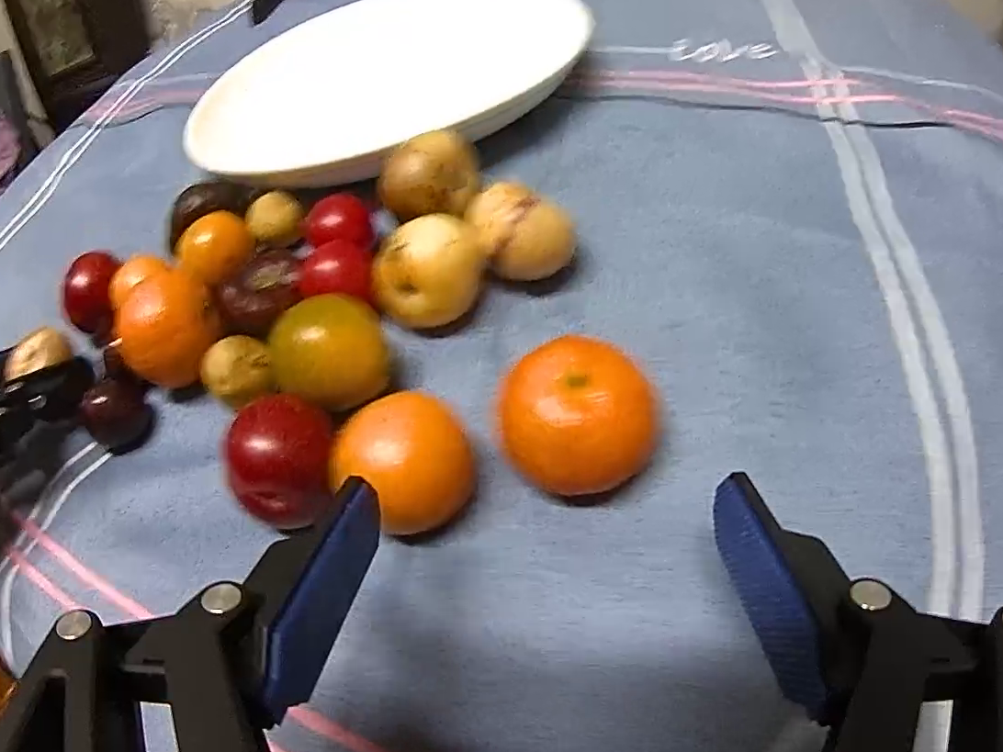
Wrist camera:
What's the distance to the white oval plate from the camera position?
About 34.4 cm.

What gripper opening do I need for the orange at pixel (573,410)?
About 4.2 cm.

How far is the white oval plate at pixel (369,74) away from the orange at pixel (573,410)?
About 31.2 cm.

